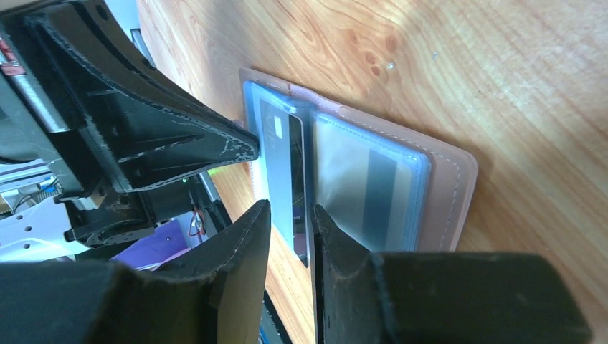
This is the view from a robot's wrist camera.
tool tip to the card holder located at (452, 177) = 3 inches
